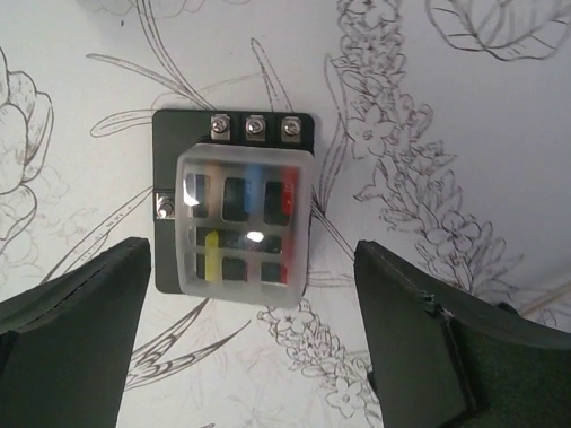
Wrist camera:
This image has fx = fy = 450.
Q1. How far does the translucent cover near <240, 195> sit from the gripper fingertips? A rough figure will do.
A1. I'd put it at 1 inch.

